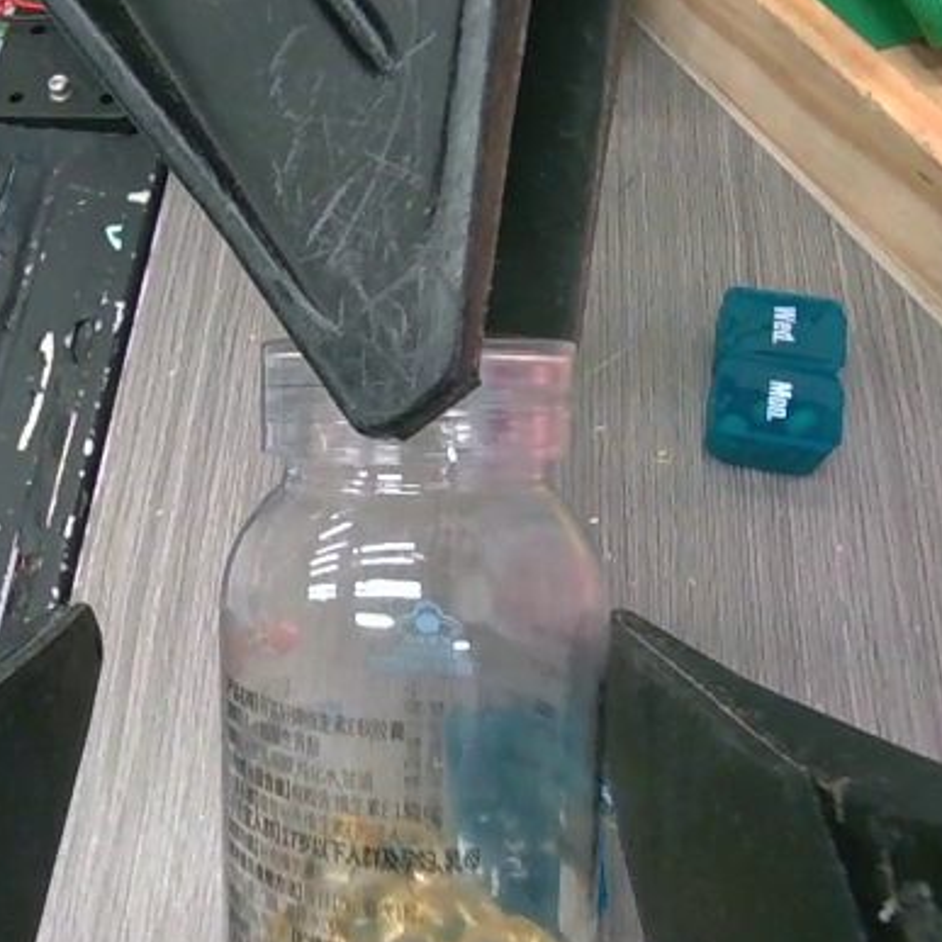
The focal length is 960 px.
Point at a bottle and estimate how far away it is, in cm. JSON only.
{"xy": [415, 724], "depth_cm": 10.0}
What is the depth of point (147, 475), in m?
0.336
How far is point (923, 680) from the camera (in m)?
0.287
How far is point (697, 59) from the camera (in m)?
0.378
